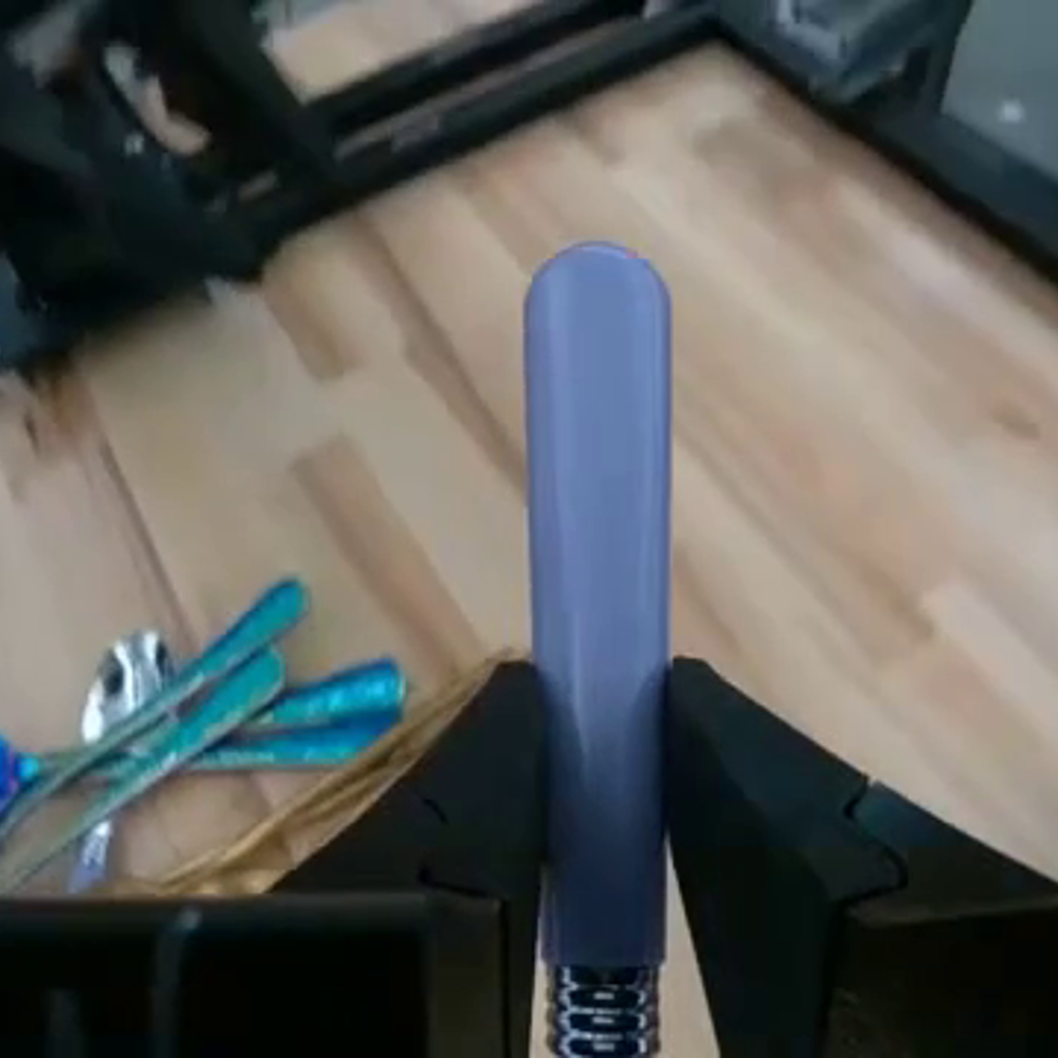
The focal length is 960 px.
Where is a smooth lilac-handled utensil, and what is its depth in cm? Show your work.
Position in the image: (601, 295)
Endpoints: (533, 649), (668, 649)
Span in pixels = 668 - 533 = 135 px
Real span ≈ 1.4 cm
Depth = focal length × real span / span in pixels = 960 × 1.4 / 135 = 10.0 cm
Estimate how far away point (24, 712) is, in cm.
35.5
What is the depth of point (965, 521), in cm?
35.8
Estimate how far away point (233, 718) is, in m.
0.34
